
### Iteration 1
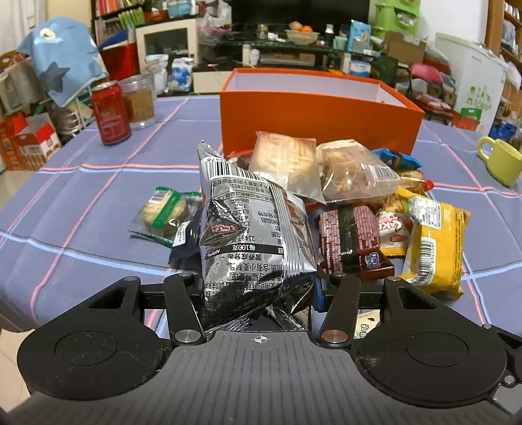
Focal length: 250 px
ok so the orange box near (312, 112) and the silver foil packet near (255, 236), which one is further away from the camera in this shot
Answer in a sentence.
The orange box, it's more distant.

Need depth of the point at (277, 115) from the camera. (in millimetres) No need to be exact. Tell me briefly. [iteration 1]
Estimated at 299 mm.


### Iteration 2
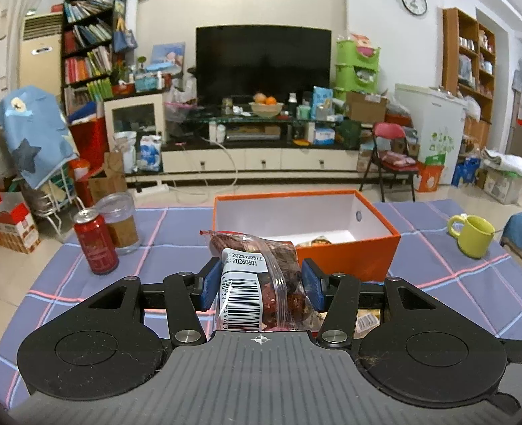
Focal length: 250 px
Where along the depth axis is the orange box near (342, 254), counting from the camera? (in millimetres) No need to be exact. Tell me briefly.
342 mm from the camera.

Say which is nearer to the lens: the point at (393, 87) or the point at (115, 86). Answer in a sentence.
The point at (115, 86) is nearer the lens.

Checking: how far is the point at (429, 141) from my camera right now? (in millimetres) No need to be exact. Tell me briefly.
About 1646 mm from the camera.


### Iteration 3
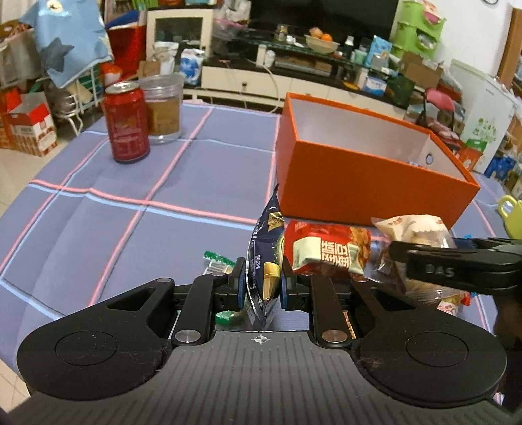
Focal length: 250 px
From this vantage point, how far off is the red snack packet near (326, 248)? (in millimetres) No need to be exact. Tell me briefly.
About 233 mm.

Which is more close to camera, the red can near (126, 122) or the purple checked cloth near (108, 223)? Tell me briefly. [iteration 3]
Looks like the purple checked cloth.

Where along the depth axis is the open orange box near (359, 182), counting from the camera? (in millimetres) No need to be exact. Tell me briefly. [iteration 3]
Around 262 mm.

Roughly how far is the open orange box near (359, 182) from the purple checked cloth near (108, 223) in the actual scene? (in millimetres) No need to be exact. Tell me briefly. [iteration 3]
Roughly 294 mm in a straight line.

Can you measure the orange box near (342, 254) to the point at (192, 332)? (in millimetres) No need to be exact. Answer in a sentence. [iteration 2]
They're about 310 mm apart.

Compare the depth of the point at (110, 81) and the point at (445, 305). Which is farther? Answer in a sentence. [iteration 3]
The point at (110, 81) is further.

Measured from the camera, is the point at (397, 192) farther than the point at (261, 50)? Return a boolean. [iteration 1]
false

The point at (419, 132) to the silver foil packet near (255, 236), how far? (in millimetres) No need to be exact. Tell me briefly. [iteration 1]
Approximately 545 mm.

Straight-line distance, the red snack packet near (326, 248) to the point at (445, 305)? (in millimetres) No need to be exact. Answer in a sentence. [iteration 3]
The distance is about 152 mm.

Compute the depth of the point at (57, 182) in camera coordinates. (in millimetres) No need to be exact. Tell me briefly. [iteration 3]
Depth: 290 mm.

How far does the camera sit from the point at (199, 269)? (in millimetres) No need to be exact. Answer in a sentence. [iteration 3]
That's 237 mm.

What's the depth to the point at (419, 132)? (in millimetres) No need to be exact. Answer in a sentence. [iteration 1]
It's about 470 mm away.

